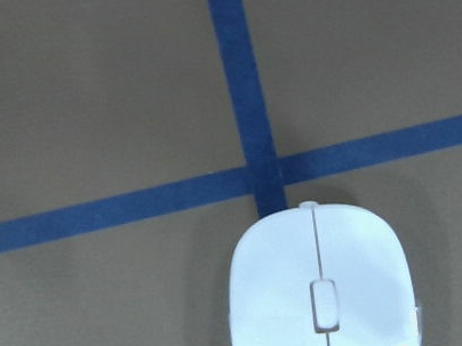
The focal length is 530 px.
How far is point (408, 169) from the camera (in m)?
0.18
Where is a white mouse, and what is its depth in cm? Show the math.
Position in the image: (321, 296)
Endpoints: (230, 290), (413, 290)
Size in pixels = 413 - 230 = 183 px
Actual size ≈ 5.4 cm
Distance = focal length * actual size / size in pixels = 530 * 5.4 / 183 = 15.6 cm
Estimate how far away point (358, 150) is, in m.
0.17
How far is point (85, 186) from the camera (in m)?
0.17
